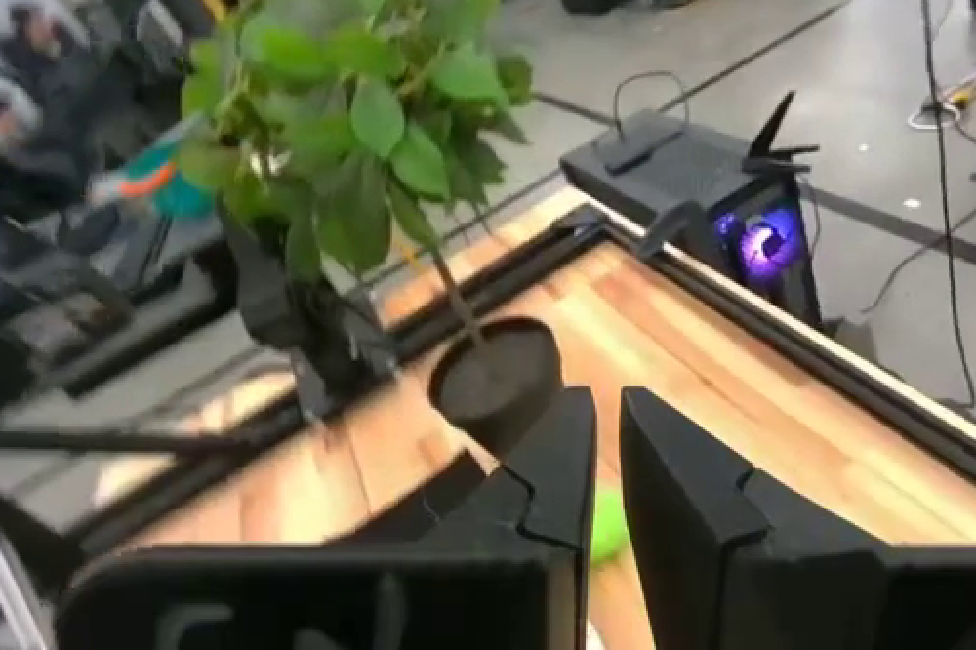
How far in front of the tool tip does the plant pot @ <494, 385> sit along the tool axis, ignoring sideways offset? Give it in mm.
Estimated 384mm.

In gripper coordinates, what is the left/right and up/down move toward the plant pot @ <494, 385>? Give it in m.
Move 0.058m left and 0.197m down.

